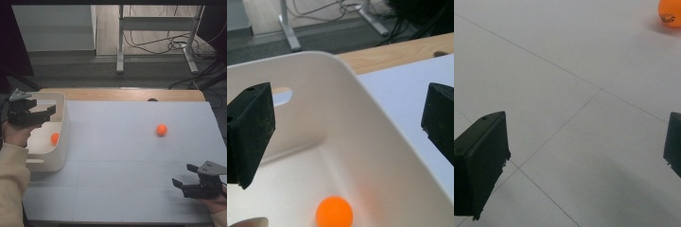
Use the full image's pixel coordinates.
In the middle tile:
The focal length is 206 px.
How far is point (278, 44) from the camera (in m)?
1.634
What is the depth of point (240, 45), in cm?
157.3
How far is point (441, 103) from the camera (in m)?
0.094
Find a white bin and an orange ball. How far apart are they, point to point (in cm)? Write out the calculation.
White bin: at (381, 142), depth ~ 17.4 cm
Orange ball: at (334, 212), depth ~ 22.7 cm
Difference across the image ~ 9.4 cm
Depth difference = 22.7 - 17.4 = 5.3 cm
Straight-line distance = sqrt(difference across the image**2 + depth difference**2) = sqrt(9.4**2 + 5.3**2) = 10.8 cm
